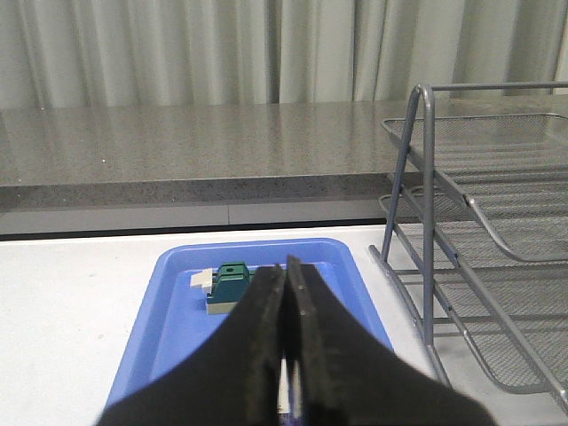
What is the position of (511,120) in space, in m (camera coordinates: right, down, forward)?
(0.330, -0.106, 0.639)

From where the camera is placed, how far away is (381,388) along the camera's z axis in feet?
0.20

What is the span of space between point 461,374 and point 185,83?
3.494ft

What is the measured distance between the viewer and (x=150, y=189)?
2.273ft

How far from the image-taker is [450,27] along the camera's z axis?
119.9 cm

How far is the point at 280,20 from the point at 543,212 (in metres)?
0.94

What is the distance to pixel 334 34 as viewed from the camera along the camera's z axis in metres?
1.20

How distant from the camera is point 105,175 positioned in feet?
2.34

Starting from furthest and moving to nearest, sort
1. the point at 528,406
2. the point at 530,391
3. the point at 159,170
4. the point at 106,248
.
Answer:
1. the point at 159,170
2. the point at 106,248
3. the point at 528,406
4. the point at 530,391

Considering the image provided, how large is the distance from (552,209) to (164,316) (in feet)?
1.43

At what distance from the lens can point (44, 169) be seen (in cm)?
74.6

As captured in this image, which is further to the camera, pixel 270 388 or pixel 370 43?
pixel 370 43

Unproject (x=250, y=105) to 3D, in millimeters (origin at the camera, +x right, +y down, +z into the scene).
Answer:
(-98, -254, 1253)

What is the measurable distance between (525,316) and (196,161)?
54.8 cm

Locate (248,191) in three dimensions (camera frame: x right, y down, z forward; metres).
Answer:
(-0.060, -0.003, 0.707)

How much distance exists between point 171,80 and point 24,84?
40.7 cm

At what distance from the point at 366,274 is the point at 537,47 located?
1042mm

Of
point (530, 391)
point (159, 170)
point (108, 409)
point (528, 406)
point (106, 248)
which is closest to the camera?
point (108, 409)

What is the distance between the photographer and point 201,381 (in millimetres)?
65

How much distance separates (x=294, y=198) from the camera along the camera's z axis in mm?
718

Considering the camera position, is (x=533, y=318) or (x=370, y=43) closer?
(x=533, y=318)

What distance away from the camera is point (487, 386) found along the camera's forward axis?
424 mm
